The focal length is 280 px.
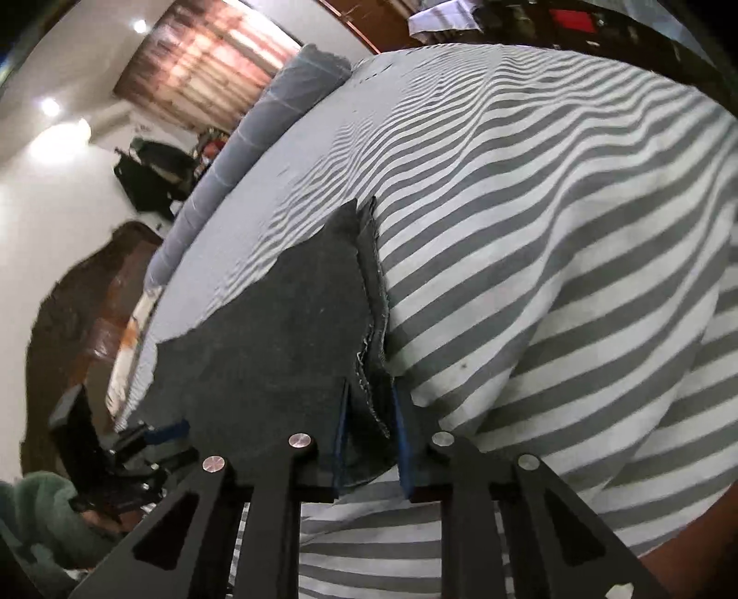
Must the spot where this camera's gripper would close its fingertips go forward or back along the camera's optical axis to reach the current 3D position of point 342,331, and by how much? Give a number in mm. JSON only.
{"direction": "forward", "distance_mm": 23}

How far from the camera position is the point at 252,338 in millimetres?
218

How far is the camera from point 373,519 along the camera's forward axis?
0.313ft

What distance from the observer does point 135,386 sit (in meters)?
0.743

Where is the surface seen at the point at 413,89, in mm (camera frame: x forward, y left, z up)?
(297, -64, 302)

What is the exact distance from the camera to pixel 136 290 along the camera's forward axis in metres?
1.478

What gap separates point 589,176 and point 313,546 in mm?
216

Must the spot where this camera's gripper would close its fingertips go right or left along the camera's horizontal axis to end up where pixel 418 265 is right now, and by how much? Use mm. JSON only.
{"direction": "right", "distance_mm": 23}

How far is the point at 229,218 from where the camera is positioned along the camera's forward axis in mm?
622

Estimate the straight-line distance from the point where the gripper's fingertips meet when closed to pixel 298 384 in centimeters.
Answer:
5.1

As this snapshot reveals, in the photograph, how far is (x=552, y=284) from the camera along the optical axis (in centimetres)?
8.9

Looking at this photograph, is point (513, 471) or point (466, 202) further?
point (466, 202)

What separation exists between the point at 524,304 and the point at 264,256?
277mm

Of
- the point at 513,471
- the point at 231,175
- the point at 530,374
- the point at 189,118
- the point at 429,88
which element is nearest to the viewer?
the point at 513,471

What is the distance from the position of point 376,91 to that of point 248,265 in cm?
39.4

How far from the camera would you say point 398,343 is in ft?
0.404

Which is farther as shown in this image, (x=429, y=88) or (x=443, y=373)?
(x=429, y=88)

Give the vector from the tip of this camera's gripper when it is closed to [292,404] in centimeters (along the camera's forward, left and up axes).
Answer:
(2.6, 4.5, -1.8)

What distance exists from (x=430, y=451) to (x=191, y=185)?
2986 mm

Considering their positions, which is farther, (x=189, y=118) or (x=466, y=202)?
(x=189, y=118)

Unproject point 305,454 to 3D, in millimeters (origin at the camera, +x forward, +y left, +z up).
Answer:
(72, 17, -40)

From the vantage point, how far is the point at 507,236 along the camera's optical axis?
0.106 meters

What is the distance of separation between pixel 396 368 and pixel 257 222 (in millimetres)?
369

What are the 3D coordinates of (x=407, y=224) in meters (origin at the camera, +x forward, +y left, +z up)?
(0.145, -0.022, 0.046)

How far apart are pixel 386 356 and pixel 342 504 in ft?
0.241

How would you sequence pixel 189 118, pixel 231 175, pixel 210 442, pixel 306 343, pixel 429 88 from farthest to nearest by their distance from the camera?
1. pixel 189 118
2. pixel 231 175
3. pixel 429 88
4. pixel 210 442
5. pixel 306 343

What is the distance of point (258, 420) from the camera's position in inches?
6.75
